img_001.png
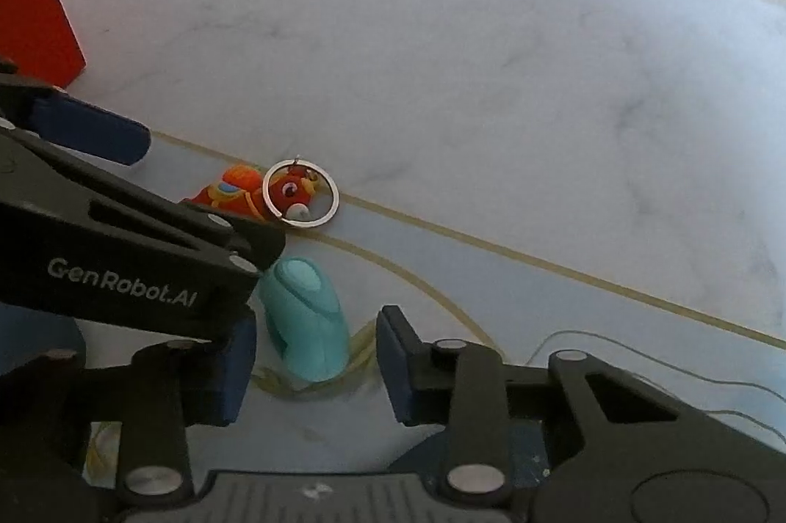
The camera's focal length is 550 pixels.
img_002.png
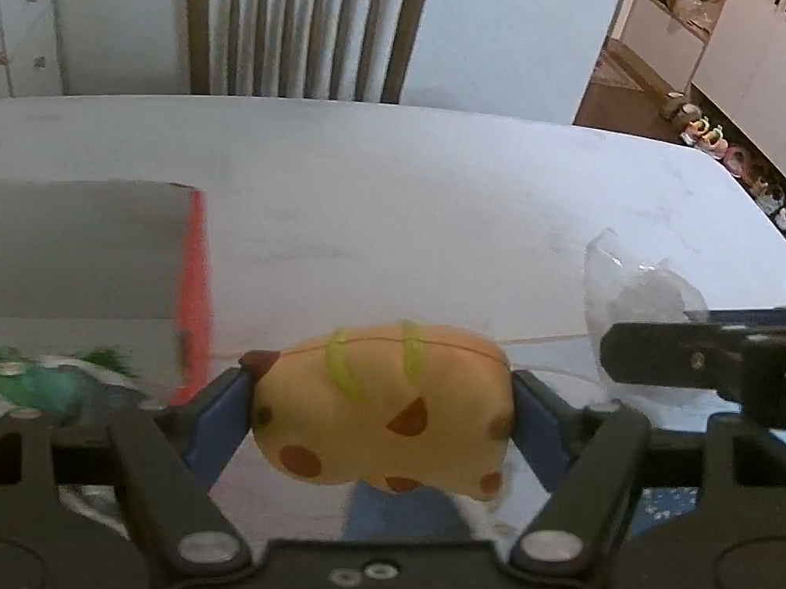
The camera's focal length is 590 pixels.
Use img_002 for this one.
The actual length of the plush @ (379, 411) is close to 5.9 cm.
